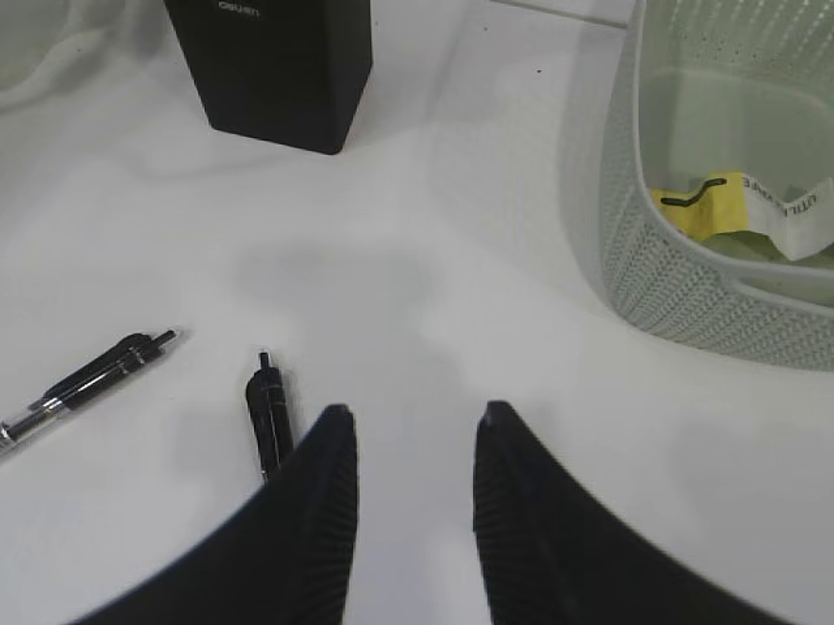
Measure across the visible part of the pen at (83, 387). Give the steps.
Real span ≈ 1.4 cm
Endpoints: (74, 372), (91, 399)
Span in pixels = √((91 − 74)² + (399 − 372)²) = 32 px
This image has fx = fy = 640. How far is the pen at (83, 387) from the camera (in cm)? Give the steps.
Distance from the camera = focal length × real span / span in pixels = 640 × 1.4 / 32 = 28.0 cm
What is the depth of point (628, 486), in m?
0.27
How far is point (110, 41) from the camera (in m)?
0.38
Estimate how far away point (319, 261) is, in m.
0.31
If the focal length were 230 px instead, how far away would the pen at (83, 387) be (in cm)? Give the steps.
Distance from the camera = focal length × real span / span in pixels = 230 × 1.4 / 32 = 10.1 cm
